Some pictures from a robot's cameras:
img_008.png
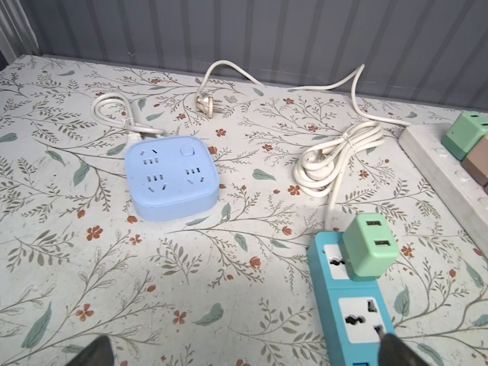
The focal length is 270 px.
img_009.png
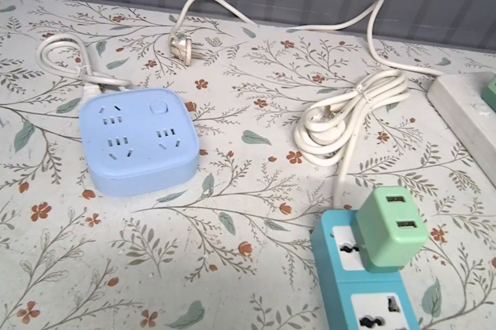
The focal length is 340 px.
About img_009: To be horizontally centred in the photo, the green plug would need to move left.
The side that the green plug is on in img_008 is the right.
